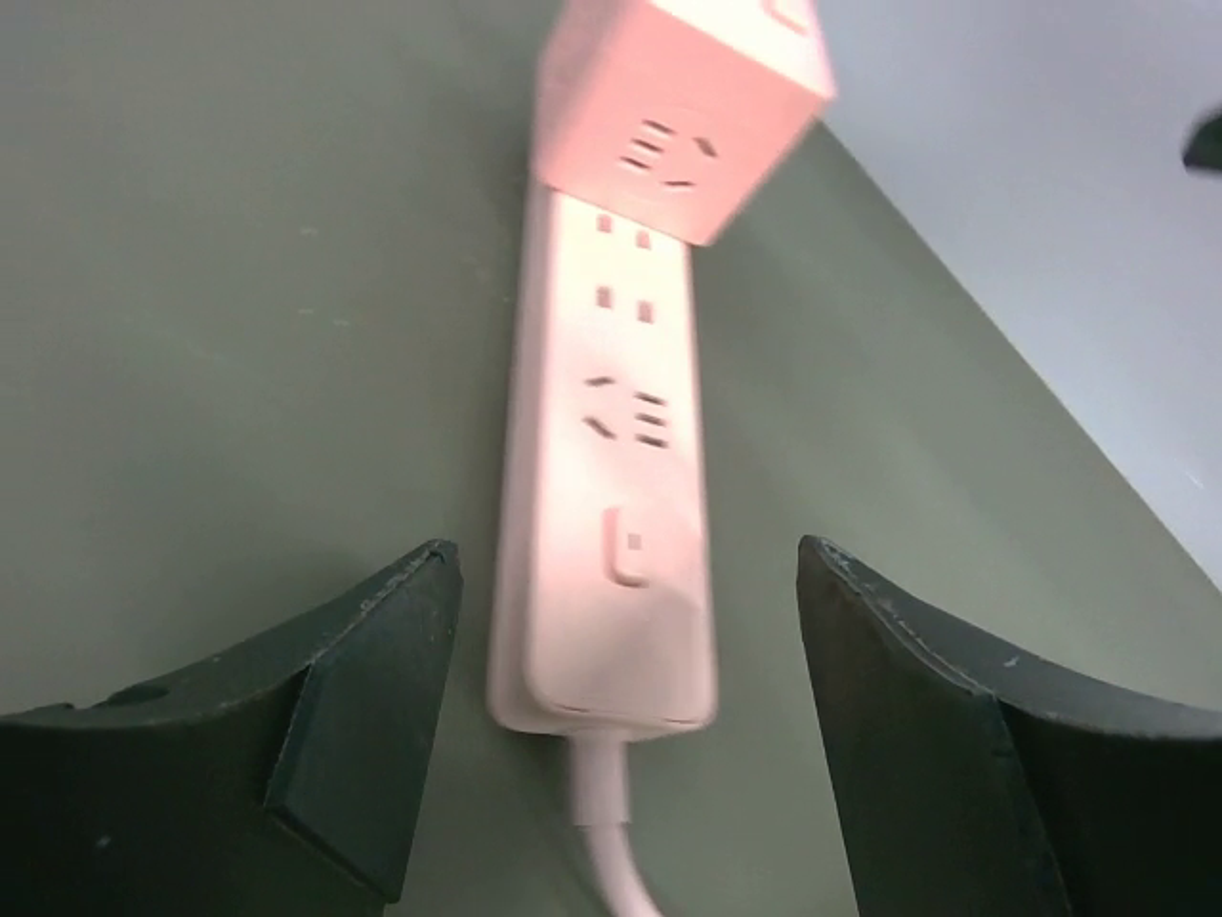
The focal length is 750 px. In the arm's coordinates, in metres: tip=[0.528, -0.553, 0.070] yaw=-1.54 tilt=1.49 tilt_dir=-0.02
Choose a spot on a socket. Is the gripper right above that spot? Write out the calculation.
Socket: pixel (600, 606)
Going straight down, the gripper lands at: (591, 584)
Error right in the image: about 0.002 m
Error up in the image: about -0.004 m
Image right, in the arm's axes = (cos(yaw), sin(yaw)) = (cos(-1.54), sin(-1.54)) = (0.031, -1.000)
Image up, in the arm's axes = (-sin(yaw), cos(yaw)) = (1.000, 0.031)
Move = error right * image right + error up * image up = 0.002 * (0.031, -1.000) + (-0.004) * (1.000, 0.031) = (-0.004, -0.002) m
Target = tip + move = (0.528, -0.553) + (-0.004, -0.002) = (0.524, -0.555) m
Length of the move = sqrt((-0.004)^2 + (-0.002)^2) = 0.004 m
Lined up (within 0.02 m)? 0.004 < 0.02, so yes
